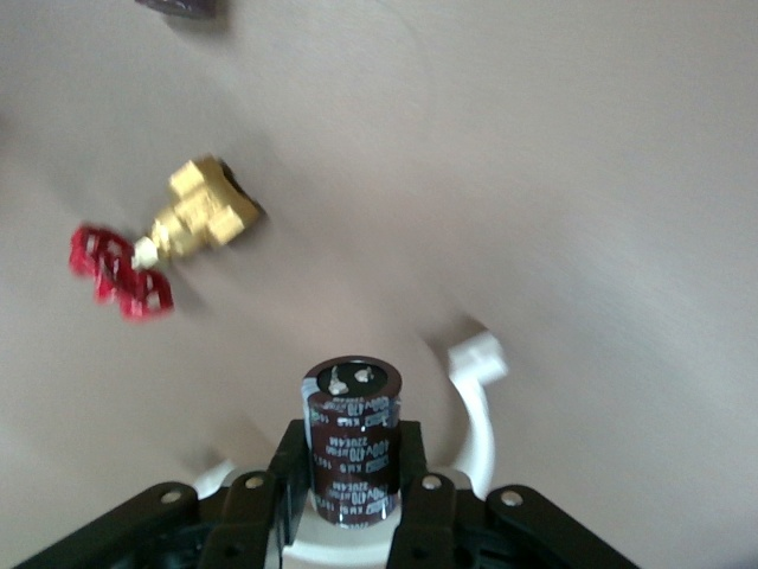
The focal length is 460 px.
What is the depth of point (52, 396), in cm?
26.8
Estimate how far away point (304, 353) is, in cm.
24.8
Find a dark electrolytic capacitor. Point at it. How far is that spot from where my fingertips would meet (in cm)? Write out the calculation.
Where the fingertips would meet: pixel (354, 463), depth ~ 16.4 cm
Dark electrolytic capacitor: pixel (351, 391), depth ~ 13.7 cm
Forward = object depth - fingertip depth = 13.7 - 16.4 = -2.7 cm
Right of the fingertips ~ 0.1 cm
Down from the fingertips ~ -3.2 cm
Distance = sqrt(forward**2 + right**2 + down**2) = sqrt((-2.7)**2 + 0.1**2 + (-3.2)**2) = 4.2 cm
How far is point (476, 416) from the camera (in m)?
0.227
